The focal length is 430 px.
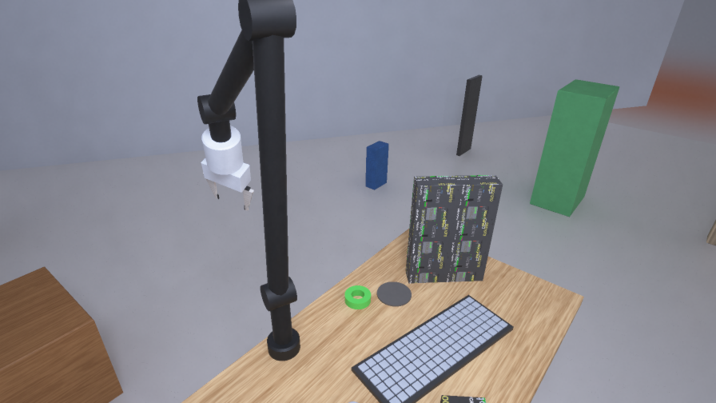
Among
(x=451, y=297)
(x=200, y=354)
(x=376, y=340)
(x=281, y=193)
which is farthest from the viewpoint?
(x=200, y=354)

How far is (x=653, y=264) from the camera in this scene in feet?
7.920

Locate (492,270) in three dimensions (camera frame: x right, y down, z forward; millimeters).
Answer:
(363, 186, 1148)

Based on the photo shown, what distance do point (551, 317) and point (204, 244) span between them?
6.677ft

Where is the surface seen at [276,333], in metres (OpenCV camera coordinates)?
(-0.166, 0.268, 0.862)

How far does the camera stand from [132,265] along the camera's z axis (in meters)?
2.334

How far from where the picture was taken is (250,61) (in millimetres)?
593

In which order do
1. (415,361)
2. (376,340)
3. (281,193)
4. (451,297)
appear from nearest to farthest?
(281,193)
(415,361)
(376,340)
(451,297)

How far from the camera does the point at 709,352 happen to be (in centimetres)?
187.7

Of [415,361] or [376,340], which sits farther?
[376,340]

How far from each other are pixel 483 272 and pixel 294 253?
4.999 ft

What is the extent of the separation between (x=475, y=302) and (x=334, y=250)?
4.999 ft

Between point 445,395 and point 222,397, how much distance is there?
1.377 feet

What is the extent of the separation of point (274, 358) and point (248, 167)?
0.404 metres

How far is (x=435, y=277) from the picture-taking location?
1.093 meters

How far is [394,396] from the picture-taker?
80.0 centimetres

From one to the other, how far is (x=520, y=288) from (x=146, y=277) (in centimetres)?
193.6

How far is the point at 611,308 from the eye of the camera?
210.5 cm

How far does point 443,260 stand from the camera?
106.6 centimetres

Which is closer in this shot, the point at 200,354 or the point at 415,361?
the point at 415,361

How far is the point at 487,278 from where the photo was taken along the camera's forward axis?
111.9 cm

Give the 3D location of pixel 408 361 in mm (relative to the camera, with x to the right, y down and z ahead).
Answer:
(103, 325, 865)
